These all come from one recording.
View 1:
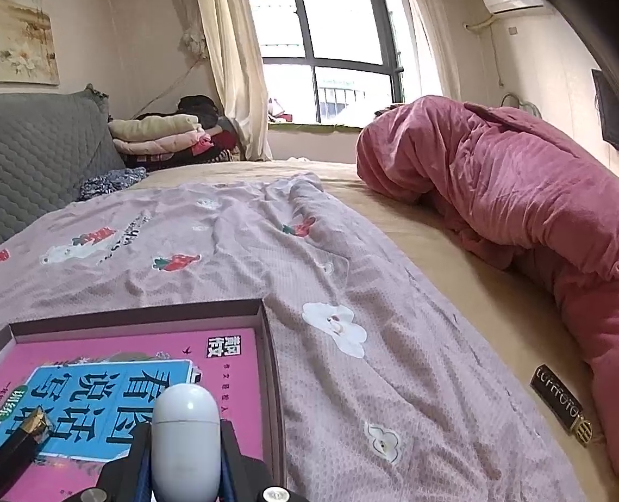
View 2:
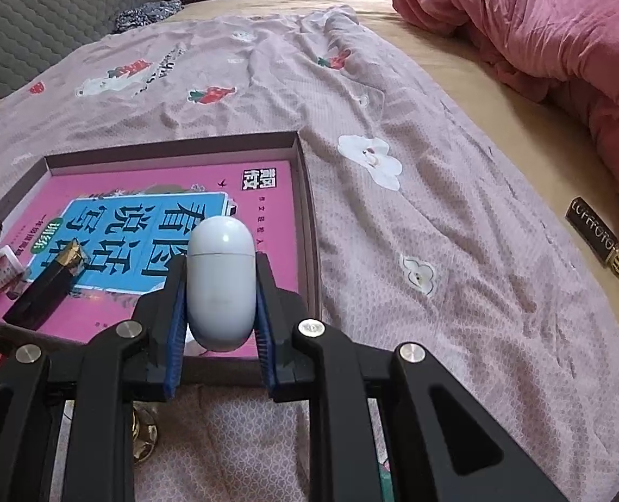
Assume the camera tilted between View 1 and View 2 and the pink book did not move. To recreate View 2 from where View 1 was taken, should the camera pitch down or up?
down

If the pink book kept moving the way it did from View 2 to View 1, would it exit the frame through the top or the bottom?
the bottom

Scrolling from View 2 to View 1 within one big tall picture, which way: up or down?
up

